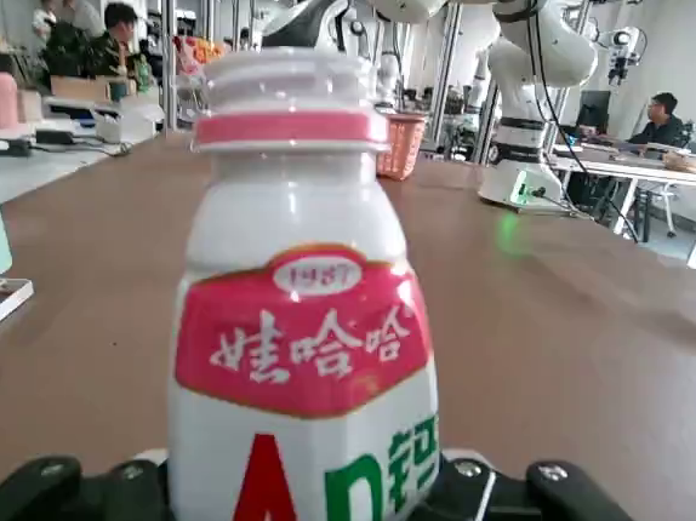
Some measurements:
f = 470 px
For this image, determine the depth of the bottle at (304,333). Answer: 7.4 cm.
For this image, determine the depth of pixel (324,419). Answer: 7.5 cm.
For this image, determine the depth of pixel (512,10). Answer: 91.6 cm.
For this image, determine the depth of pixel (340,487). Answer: 7.7 cm.
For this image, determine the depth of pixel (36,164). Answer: 101.1 cm.
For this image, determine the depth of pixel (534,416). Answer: 38.6 cm.
